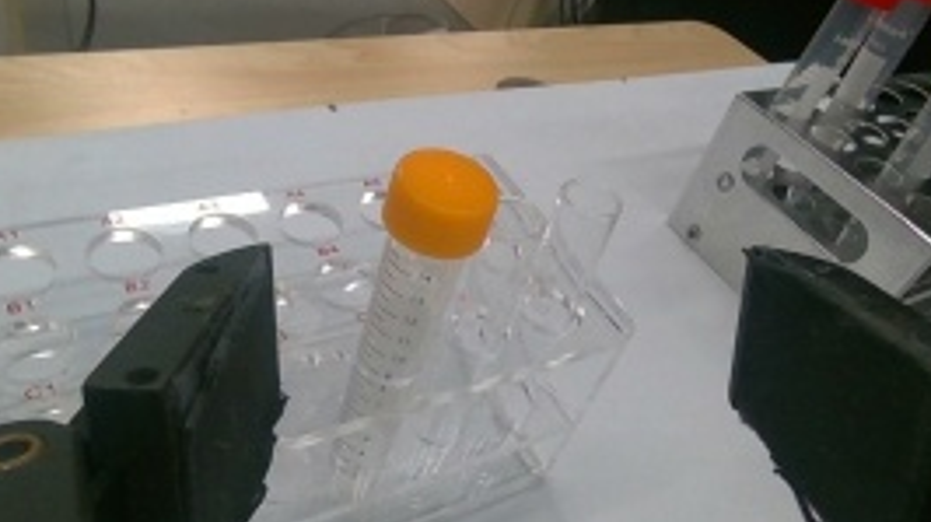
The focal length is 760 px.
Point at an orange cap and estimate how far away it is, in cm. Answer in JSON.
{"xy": [442, 190], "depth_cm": 14.0}
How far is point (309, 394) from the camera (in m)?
0.166
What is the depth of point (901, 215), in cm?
27.4
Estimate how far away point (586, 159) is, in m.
0.396
